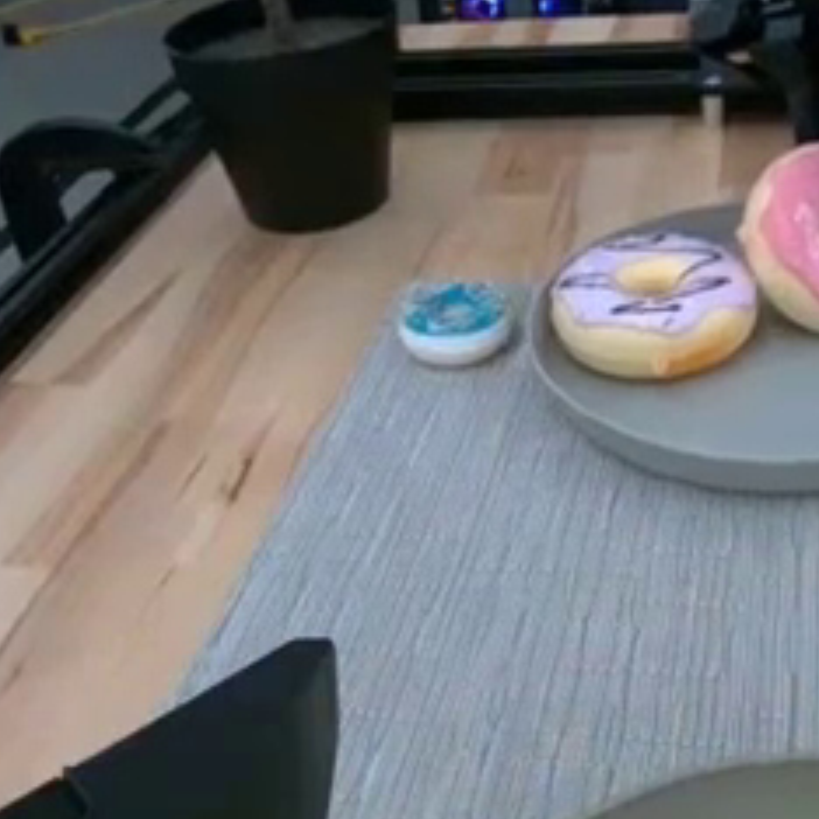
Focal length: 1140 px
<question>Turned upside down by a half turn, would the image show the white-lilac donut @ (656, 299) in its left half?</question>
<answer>Yes</answer>
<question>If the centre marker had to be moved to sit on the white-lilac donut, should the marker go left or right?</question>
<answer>Right</answer>
